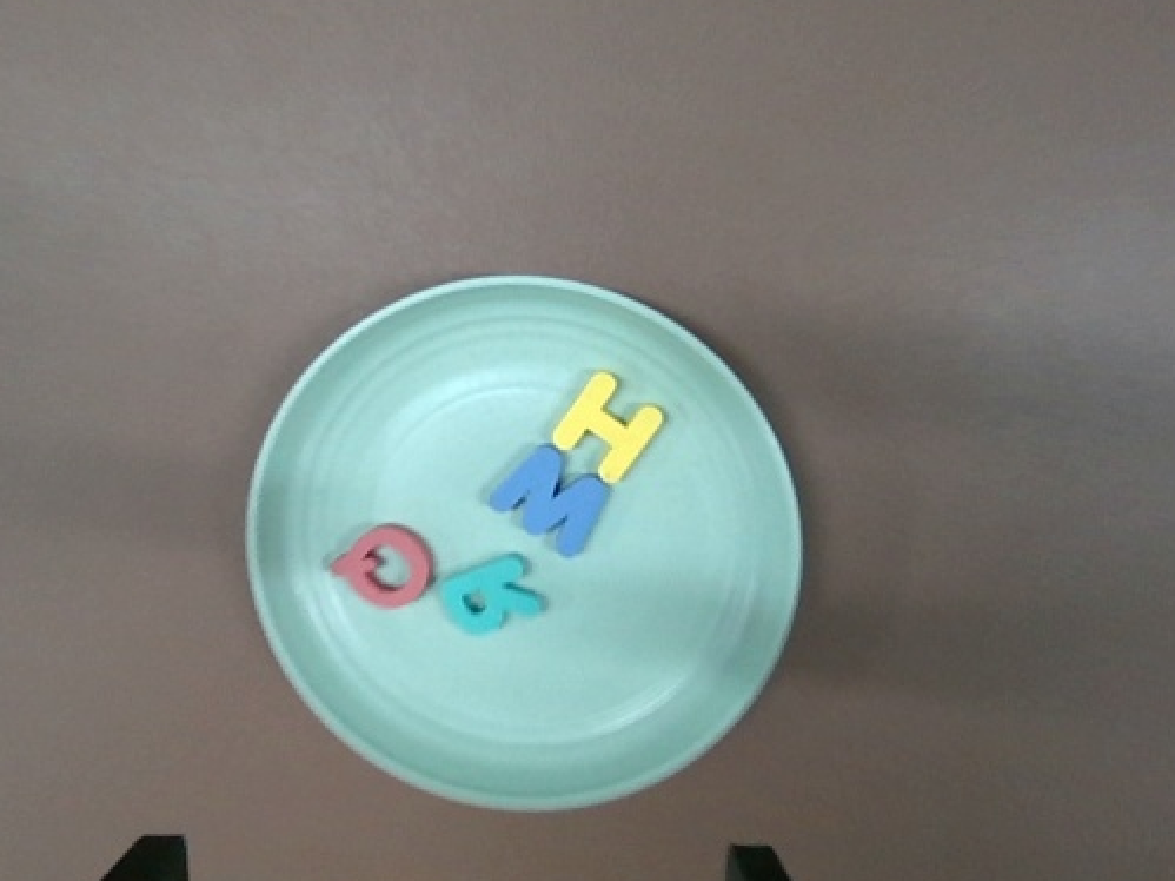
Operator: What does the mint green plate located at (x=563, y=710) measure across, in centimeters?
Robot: ~20 cm
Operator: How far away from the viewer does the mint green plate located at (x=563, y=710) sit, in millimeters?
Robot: ~364 mm
